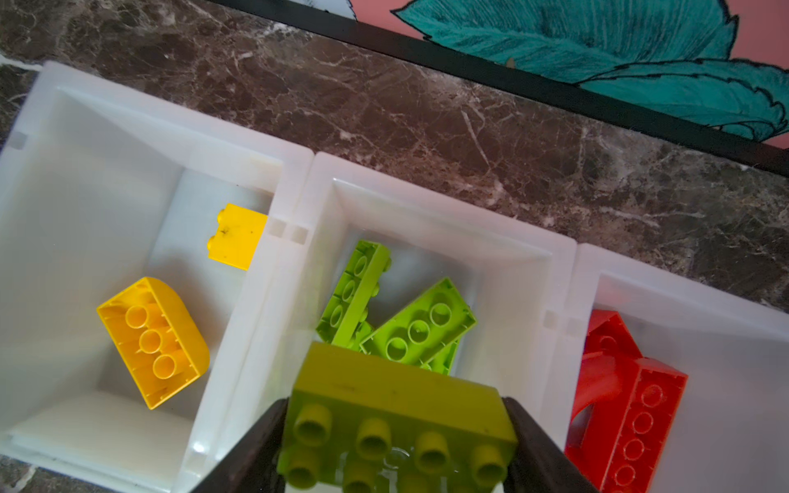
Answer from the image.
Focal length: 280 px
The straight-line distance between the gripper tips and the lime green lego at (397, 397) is 29 mm.
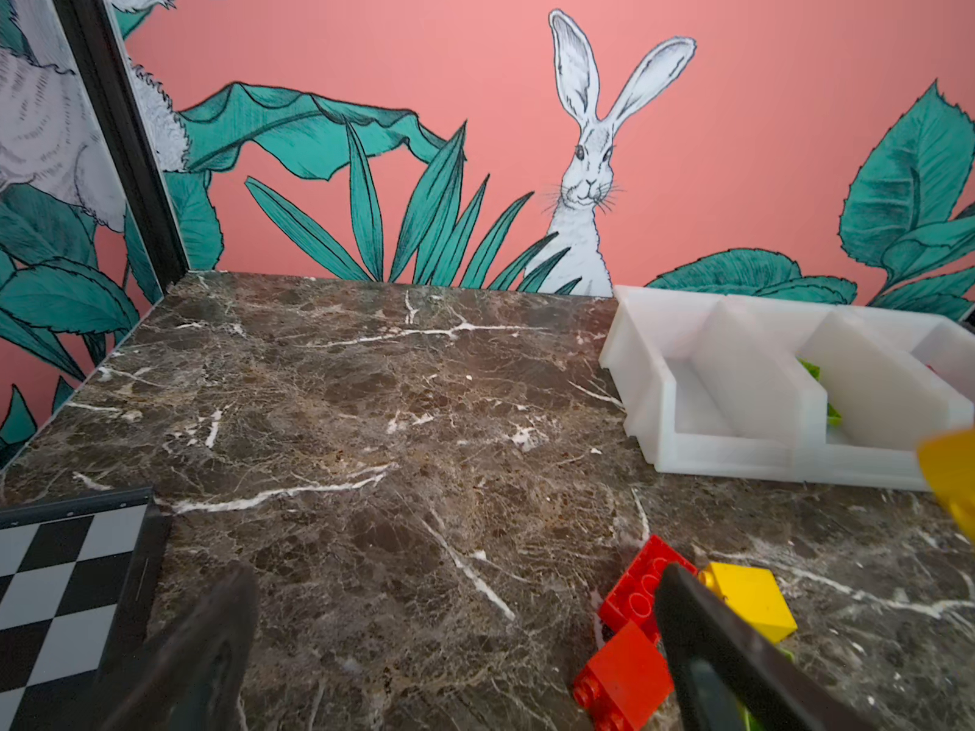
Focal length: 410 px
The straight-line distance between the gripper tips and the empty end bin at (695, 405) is 403 mm.
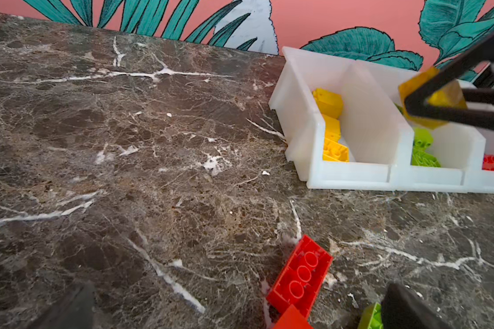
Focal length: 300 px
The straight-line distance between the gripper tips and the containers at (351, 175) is 269 mm.
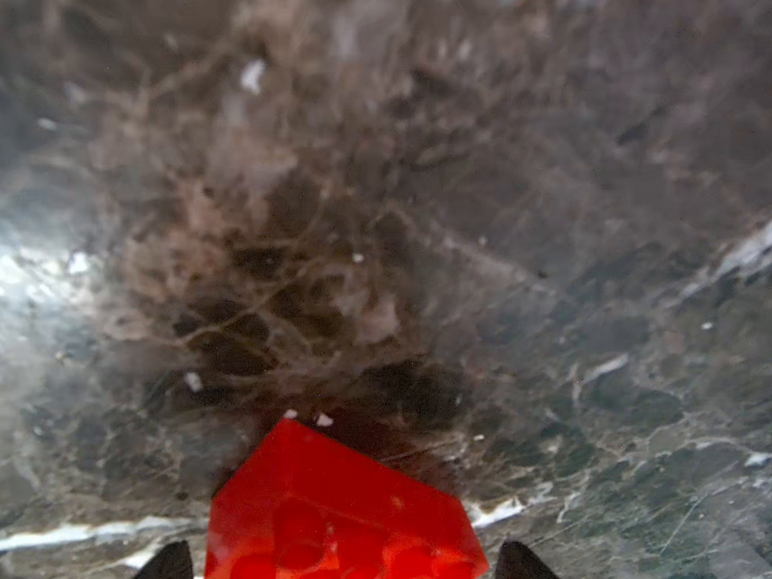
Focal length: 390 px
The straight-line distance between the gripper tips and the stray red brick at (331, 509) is 24 mm.
